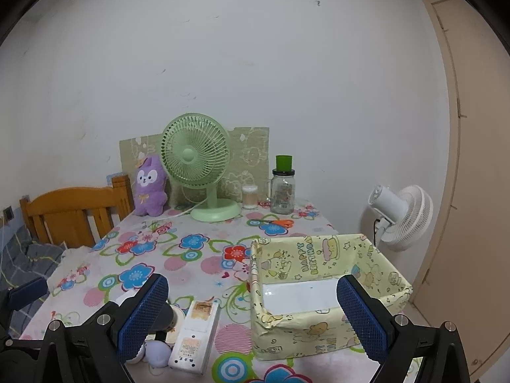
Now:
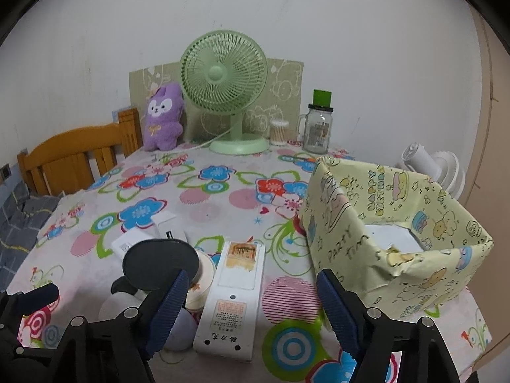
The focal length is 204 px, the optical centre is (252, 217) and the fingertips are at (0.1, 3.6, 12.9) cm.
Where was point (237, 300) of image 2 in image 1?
[195, 338]
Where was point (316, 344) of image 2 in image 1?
[248, 368]
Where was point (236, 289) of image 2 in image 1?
[196, 331]
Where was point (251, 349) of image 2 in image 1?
[201, 366]
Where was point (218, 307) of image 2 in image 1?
[183, 341]
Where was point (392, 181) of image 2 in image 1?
[322, 247]
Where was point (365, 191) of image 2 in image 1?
[296, 258]
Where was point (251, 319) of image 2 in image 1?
[203, 349]
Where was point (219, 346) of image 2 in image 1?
[182, 364]
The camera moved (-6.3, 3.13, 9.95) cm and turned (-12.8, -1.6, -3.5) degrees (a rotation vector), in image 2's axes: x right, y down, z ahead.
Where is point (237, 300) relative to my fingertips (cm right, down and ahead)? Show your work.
In image 1: (195, 338)
Lens distortion: too large to triangulate
Depth by eye ~ 15.8 cm
Right of the camera ~ -1.2 cm
Down from the camera ~ 6.8 cm
Offset = (right, down, depth) - fingertips = (-1.2, 6.8, 15.8) - (0.1, 3.6, 12.9) = (-1.3, 3.2, 2.9) cm
Between the fingers? no
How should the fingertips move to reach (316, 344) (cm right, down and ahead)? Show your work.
In image 1: (248, 368)
Lens distortion: too large to triangulate
Depth by eye ~ 14.2 cm
Right of the camera ~ 5.5 cm
Down from the camera ~ 10.7 cm
Offset = (right, down, depth) - fingertips = (5.5, 10.7, 14.2) - (0.1, 3.6, 12.9) = (5.4, 7.1, 1.3) cm
Between the fingers? no
